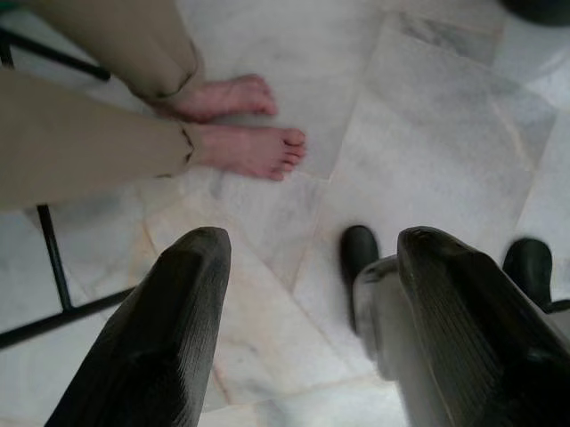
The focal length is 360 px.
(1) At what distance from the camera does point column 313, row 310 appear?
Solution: about 0.654 meters
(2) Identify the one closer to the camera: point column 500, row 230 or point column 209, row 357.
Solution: point column 209, row 357
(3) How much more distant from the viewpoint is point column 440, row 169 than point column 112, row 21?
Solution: about 0.286 meters
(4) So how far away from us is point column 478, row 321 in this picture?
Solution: about 0.062 meters
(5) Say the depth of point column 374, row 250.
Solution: about 0.618 meters
